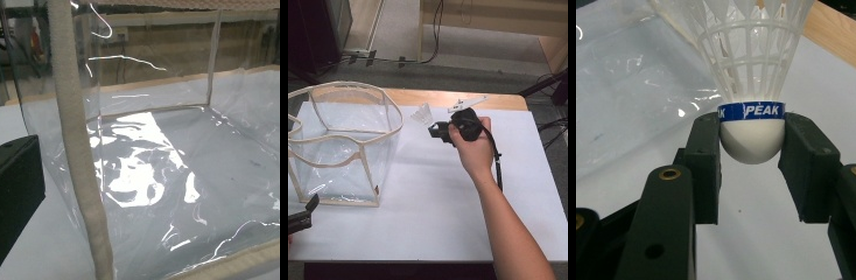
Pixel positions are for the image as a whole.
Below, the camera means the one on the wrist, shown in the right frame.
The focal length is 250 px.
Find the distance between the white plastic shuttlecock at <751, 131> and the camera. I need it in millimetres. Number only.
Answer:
96
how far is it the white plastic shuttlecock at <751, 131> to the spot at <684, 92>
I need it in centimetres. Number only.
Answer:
21.2
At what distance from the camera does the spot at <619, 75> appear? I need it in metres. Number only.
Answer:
0.328
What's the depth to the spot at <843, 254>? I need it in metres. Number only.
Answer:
0.066
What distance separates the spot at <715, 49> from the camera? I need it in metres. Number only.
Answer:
0.095
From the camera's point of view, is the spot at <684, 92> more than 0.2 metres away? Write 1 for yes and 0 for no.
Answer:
1
